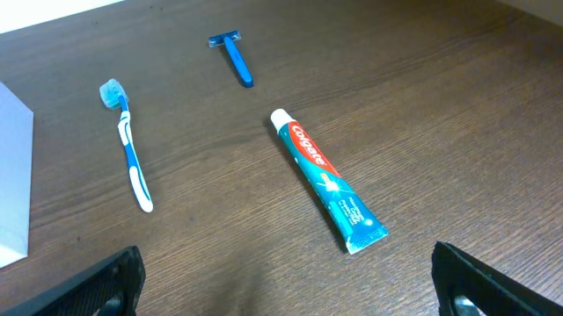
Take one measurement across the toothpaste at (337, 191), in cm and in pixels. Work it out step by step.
True size ≈ 12.3 cm
Edge pixels: (294, 119), (369, 244)
Size in pixels = √((369 − 294)² + (244 − 119)²) = 146 px
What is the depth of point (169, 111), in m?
0.31
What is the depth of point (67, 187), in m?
0.26
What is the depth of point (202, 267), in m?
0.20
